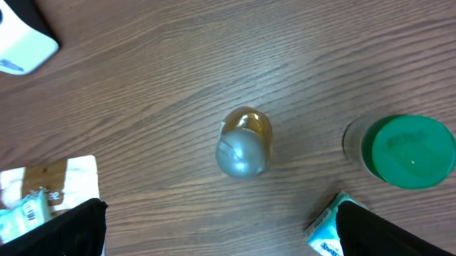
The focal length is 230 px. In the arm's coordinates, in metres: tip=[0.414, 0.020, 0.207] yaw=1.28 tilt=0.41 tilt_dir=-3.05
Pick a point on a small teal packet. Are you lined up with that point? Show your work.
Small teal packet: at (320, 232)
Spot straight below the gripper: (238, 179)
Error right in the image ≈ 0.083 m
Error up in the image ≈ -0.094 m
Image right, in the arm's axes = (cos(yaw), sin(yaw)) = (cos(1.28), sin(1.28)) = (0.287, 0.958)
Image up, in the arm's axes = (-sin(yaw), cos(yaw)) = (-0.958, 0.287)
Move = error right * image right + error up * image up = 0.083 * (0.287, 0.958) + (-0.094) * (-0.958, 0.287) = (0.114, 0.053) m
New position = tip + move = (0.414, 0.020) + (0.114, 0.053) = (0.528, 0.073) m
Length of the move = sqrt(0.114^2 + 0.053^2) = 0.126 m
Lined up (within 0.02 m)? 0.126 >= 0.02, so no
